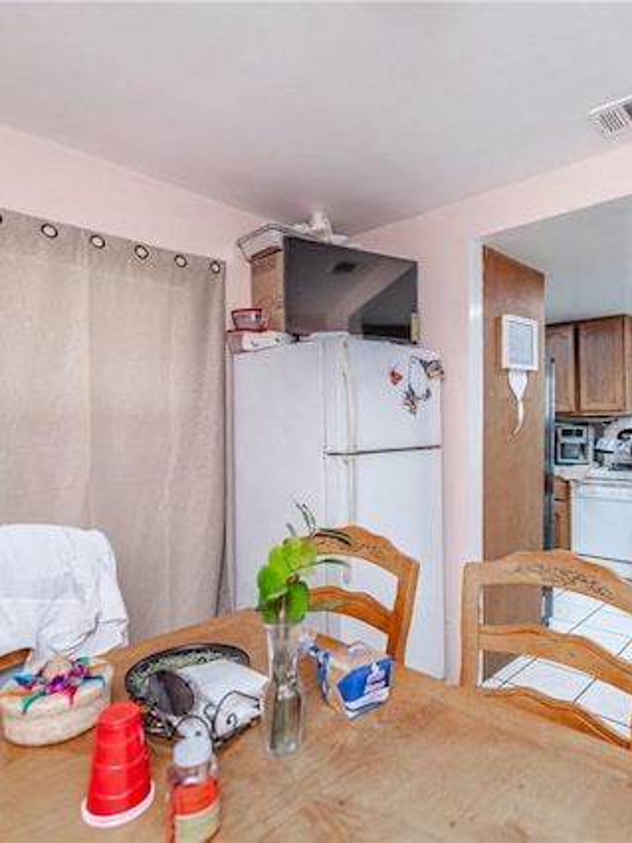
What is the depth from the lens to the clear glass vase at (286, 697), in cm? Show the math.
Opposite edges: (285, 623), (284, 755)
Actual size parallel to the image plane ~ 22.5 cm
Apparent size = sqrt((285 - 284)**2 + (755 - 623)**2) = 132 px
Focal length ~ 520 px
Depth = focal length * actual size / apparent size = 520 * 22.5 / 132 = 88.6 cm
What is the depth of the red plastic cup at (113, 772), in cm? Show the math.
Opposite edges: (129, 700), (108, 827)
Actual size parallel to the image plane ~ 18.6 cm
Apparent size = sqrt((129 - 108)**2 + (827 - 700)**2) = 129 px
Depth = focal length * actual size / apparent size = 520 * 18.6 / 129 = 75.0 cm
